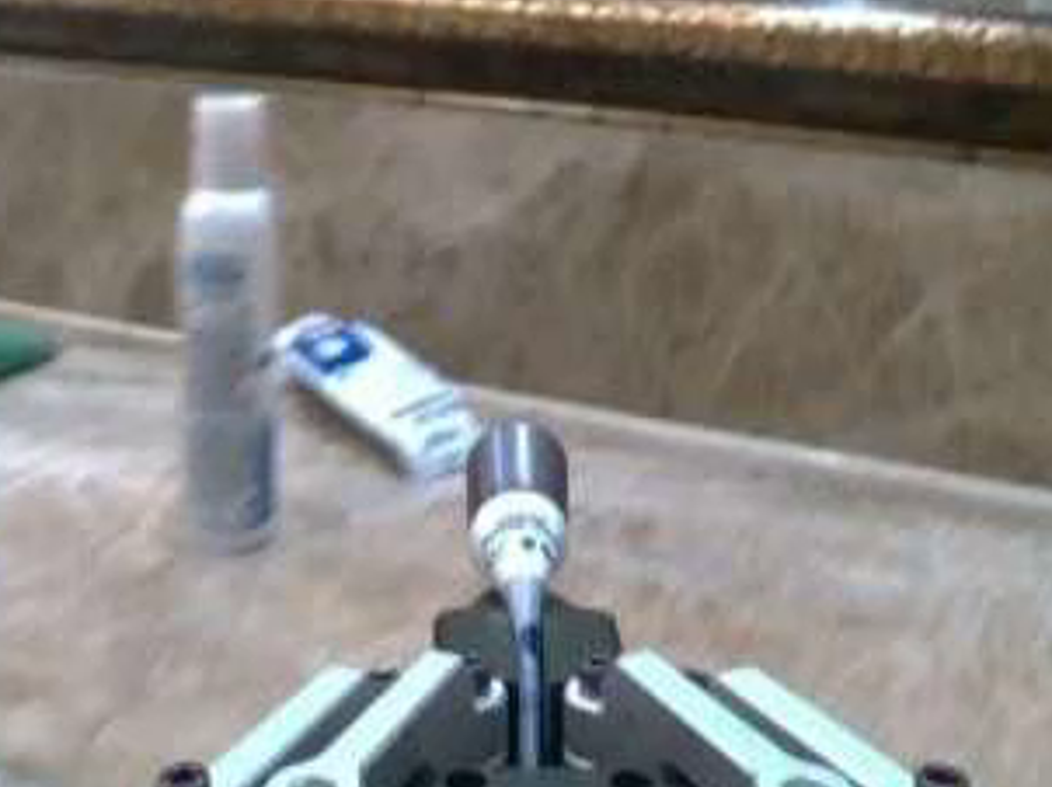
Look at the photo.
Please work out how wide the tiny white bottle is. Give it in m.
=> About 0.037 meters across.
